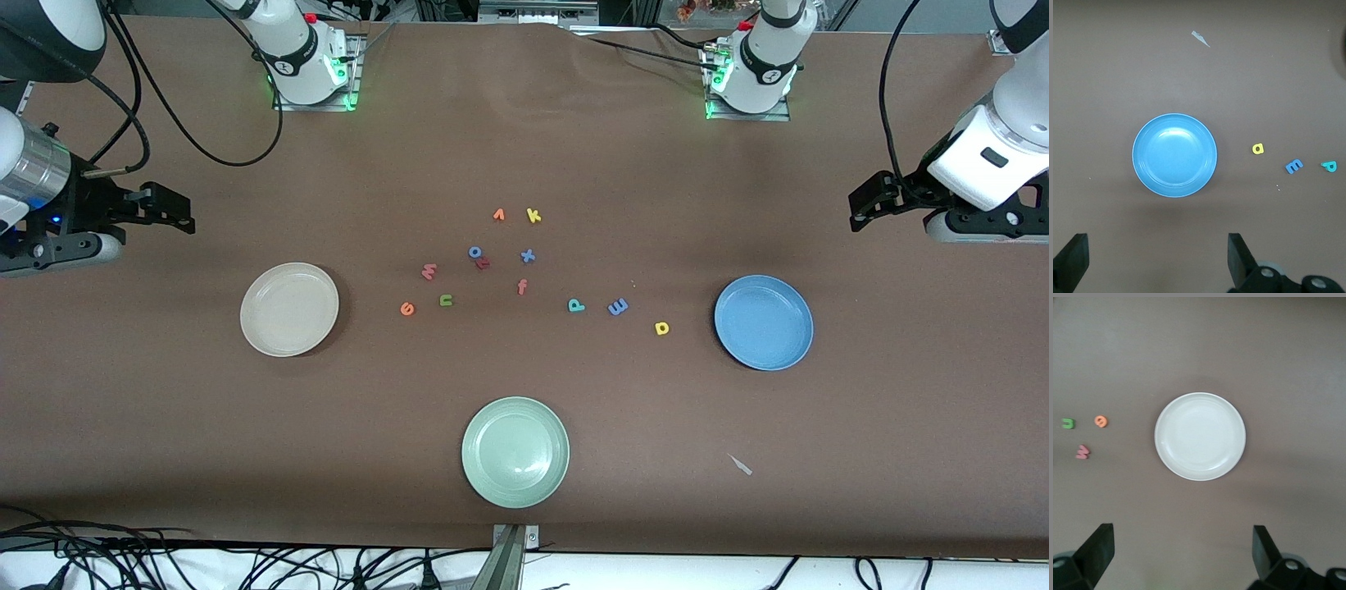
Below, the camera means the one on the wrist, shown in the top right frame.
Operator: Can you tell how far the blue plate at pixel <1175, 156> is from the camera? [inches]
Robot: 22.4 inches
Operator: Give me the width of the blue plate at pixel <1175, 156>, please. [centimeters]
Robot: 20.0 centimeters
